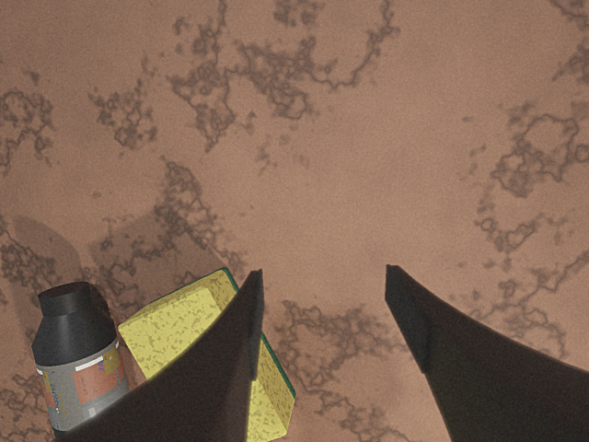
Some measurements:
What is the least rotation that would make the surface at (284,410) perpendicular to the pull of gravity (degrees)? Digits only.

90

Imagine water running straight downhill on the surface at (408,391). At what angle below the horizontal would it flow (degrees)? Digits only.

0

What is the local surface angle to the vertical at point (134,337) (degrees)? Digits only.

90

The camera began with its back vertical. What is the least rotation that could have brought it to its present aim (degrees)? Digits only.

76

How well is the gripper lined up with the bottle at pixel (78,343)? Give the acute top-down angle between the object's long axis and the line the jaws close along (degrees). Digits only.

85

